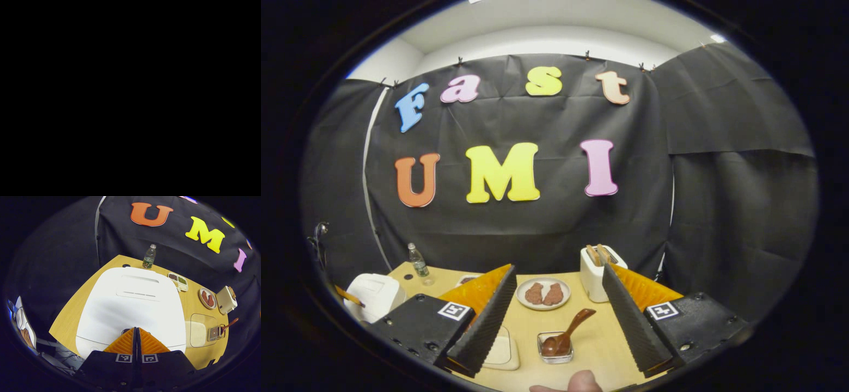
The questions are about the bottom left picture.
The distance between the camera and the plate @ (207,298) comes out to 42.6 cm.
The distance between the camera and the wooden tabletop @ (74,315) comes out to 30.8 cm.
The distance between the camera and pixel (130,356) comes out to 6.3 cm.
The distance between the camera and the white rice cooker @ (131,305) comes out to 17.1 cm.
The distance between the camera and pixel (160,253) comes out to 58.2 cm.
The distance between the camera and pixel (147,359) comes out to 5.6 cm.
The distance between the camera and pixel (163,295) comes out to 19.2 cm.
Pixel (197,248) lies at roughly 42.7 cm from the camera.
